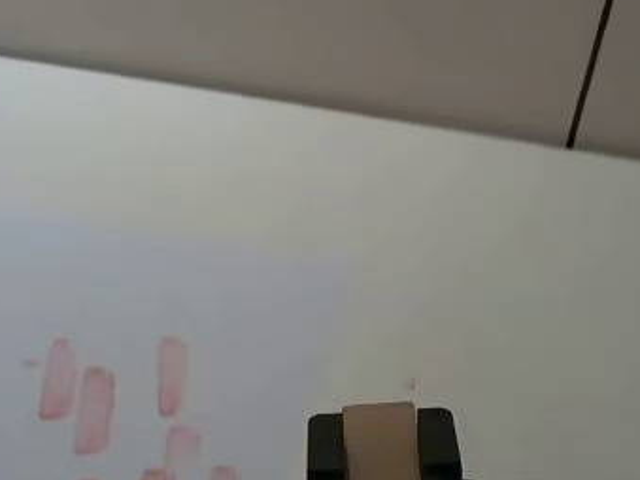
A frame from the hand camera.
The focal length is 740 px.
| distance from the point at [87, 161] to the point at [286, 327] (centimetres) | 16.1 |
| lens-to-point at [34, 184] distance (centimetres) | 40.6 |
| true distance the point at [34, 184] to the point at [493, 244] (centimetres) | 24.8 |
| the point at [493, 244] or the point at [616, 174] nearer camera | point at [493, 244] |
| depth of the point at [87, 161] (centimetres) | 42.3 |
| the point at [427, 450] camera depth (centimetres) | 15.3 |
